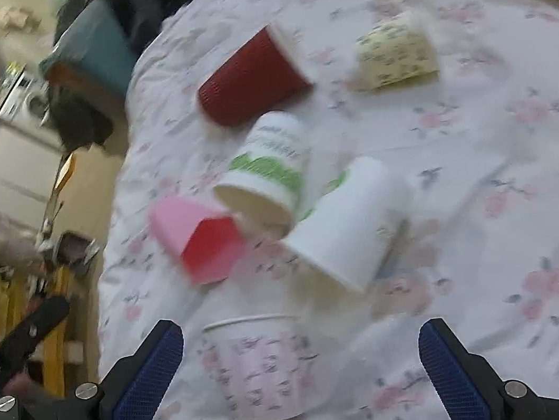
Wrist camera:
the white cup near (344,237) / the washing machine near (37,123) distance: 2.963 m.
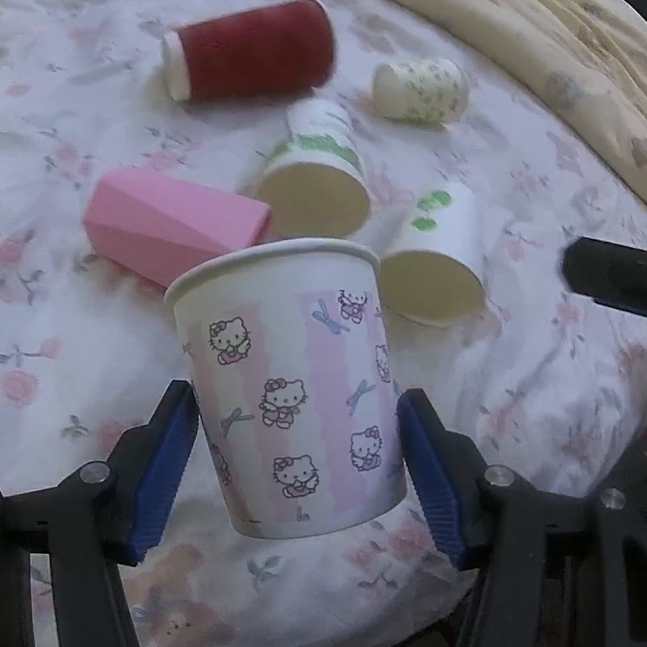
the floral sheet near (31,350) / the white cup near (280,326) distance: 0.178 m.
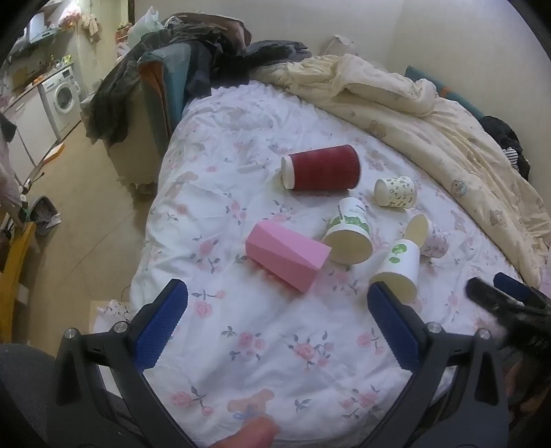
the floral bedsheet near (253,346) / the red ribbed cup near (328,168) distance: 0.284 m.
